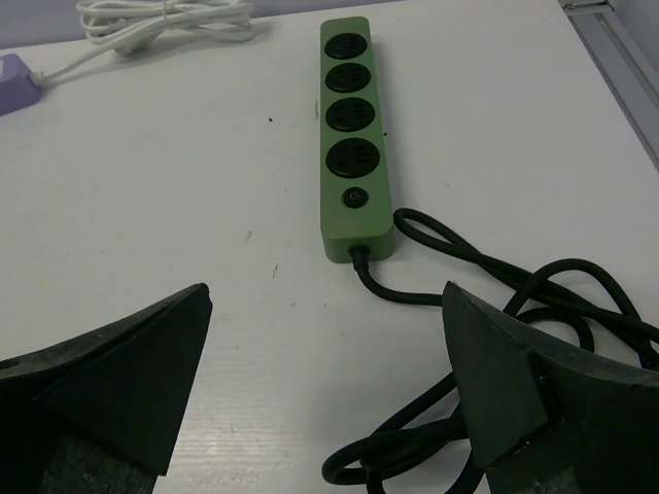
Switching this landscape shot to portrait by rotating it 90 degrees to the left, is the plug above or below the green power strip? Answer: below
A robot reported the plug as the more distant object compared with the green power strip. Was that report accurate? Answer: yes
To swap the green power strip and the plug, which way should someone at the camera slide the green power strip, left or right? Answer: left
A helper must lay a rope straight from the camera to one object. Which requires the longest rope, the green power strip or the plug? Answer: the plug
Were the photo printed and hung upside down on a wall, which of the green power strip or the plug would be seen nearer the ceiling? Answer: the green power strip
